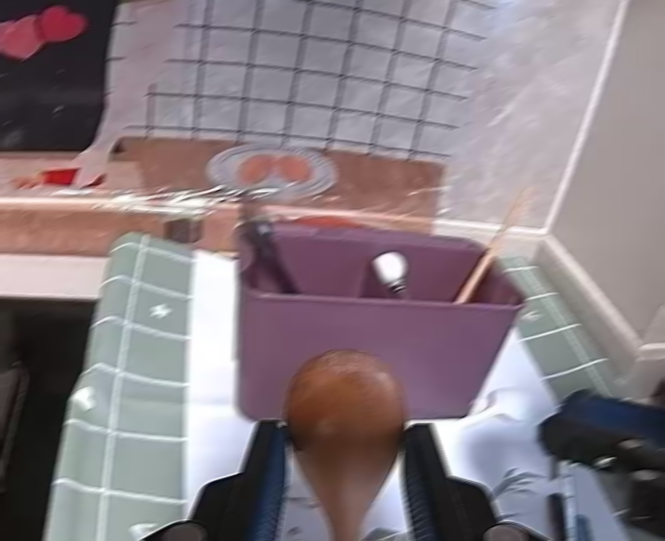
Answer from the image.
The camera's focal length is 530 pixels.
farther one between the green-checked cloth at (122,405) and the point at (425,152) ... point at (425,152)
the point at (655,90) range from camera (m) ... 0.41
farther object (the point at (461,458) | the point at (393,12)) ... point at (393,12)
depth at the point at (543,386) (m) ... 0.43
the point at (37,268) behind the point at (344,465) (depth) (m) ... 0.32
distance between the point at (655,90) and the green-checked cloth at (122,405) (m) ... 0.52
